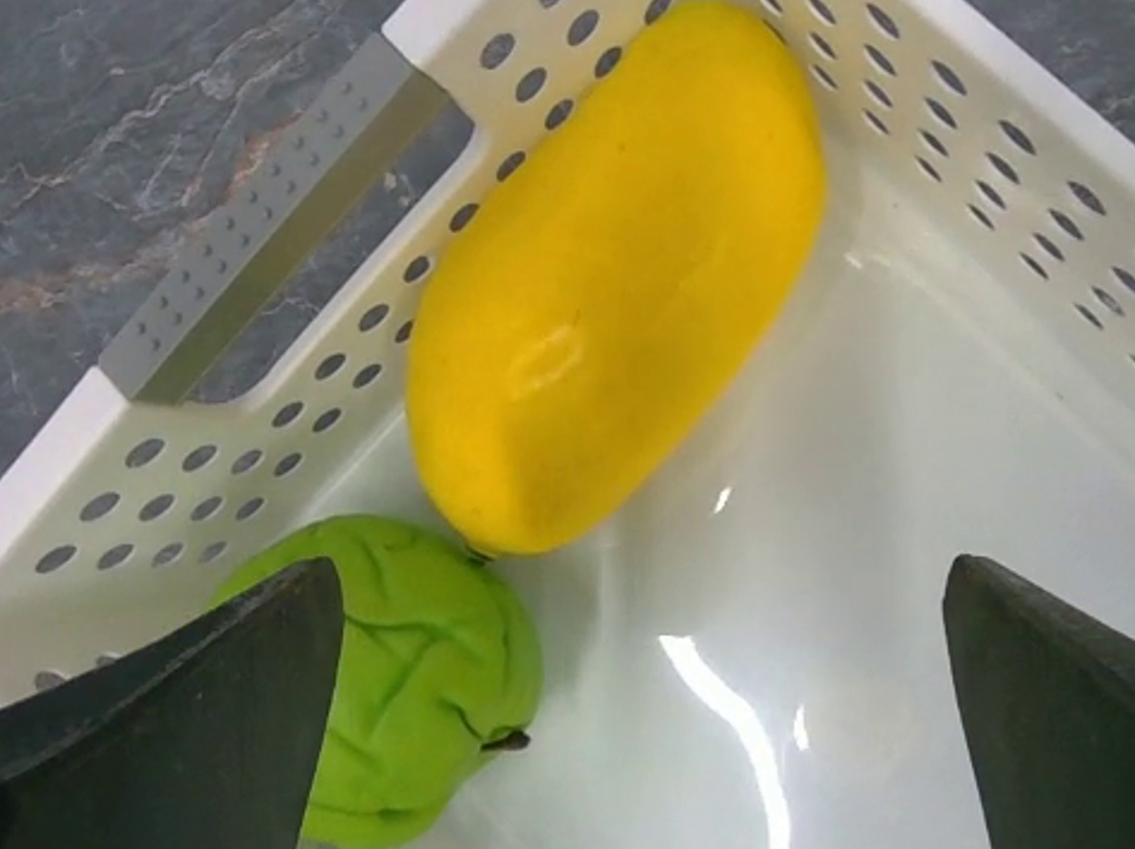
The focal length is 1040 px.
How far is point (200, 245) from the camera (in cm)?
18.3
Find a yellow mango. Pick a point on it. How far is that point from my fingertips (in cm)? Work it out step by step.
Where the fingertips would meet: pixel (643, 586), depth ~ 14.9 cm
Yellow mango: pixel (622, 262), depth ~ 19.6 cm
Forward = object depth - fingertip depth = 19.6 - 14.9 = 4.7 cm
Right of the fingertips ~ -0.5 cm
Down from the fingertips ~ -5.5 cm
Distance = sqrt(forward**2 + right**2 + down**2) = sqrt(4.7**2 + (-0.5)**2 + (-5.5)**2) = 7.3 cm
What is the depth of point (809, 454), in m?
0.24
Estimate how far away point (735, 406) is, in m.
0.24
